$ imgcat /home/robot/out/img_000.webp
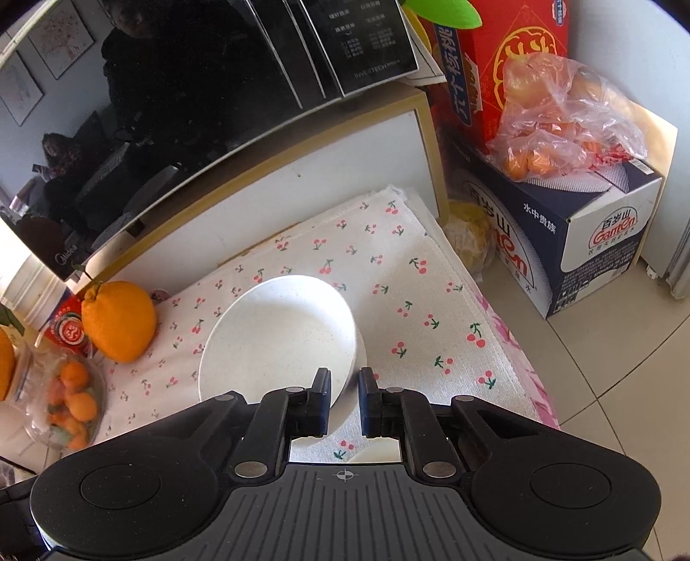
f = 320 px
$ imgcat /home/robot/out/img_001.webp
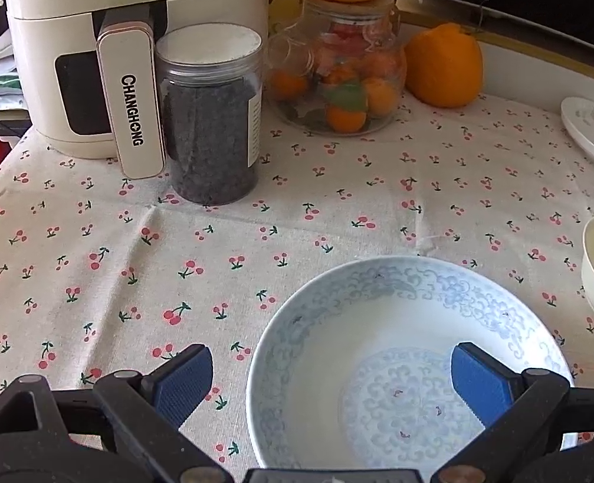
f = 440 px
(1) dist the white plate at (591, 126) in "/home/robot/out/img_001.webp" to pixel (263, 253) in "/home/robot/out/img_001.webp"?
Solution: In the real scene, the white plate at (591, 126) in "/home/robot/out/img_001.webp" and pixel (263, 253) in "/home/robot/out/img_001.webp" are separated by 20.0 inches, point to point.
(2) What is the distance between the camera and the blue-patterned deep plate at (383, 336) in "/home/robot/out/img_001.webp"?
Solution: The camera is separated from the blue-patterned deep plate at (383, 336) in "/home/robot/out/img_001.webp" by 9.8 inches.
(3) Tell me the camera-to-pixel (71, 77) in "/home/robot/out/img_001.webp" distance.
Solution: Pixel (71, 77) in "/home/robot/out/img_001.webp" lies at roughly 11.5 inches from the camera.
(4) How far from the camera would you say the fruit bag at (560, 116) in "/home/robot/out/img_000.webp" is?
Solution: Looking through the camera, the fruit bag at (560, 116) in "/home/robot/out/img_000.webp" is about 12.4 inches away.
